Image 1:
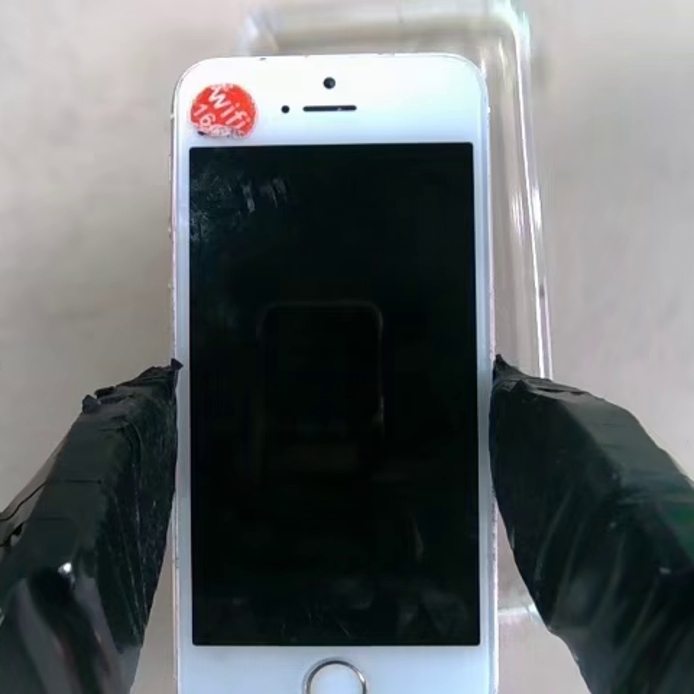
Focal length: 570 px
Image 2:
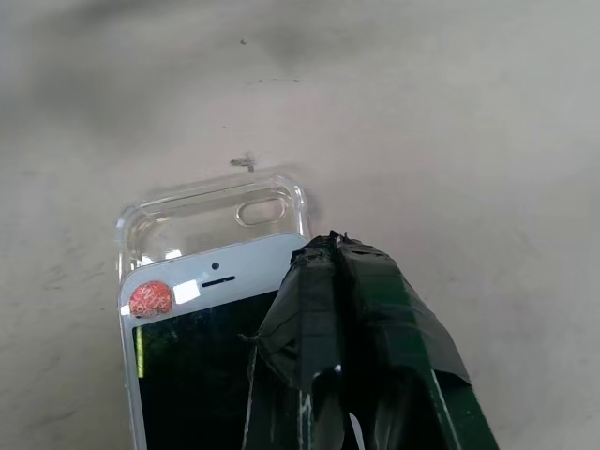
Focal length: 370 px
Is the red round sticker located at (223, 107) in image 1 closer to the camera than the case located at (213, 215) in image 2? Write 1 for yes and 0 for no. 1
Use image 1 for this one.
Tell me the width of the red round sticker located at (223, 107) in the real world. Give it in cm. 1.1
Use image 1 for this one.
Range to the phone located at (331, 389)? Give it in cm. 9.3
